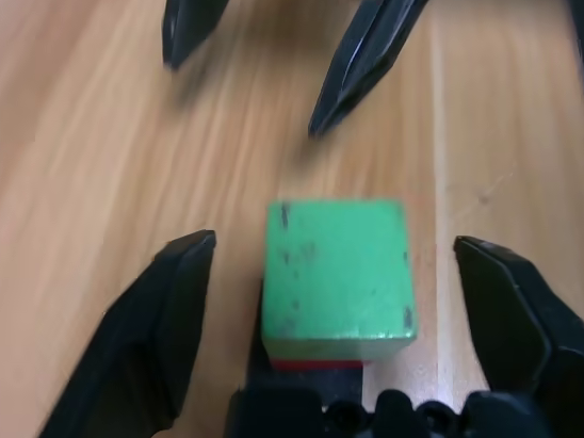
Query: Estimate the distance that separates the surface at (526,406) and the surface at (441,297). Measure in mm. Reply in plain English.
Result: Straight-line distance, the surface at (526,406) to the surface at (441,297): 133 millimeters.
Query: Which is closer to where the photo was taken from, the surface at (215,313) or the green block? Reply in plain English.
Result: Looking at the surface at (215,313) and the green block, the camera sits closer to the green block.
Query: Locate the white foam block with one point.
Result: I don't see the white foam block anywhere in the frame.
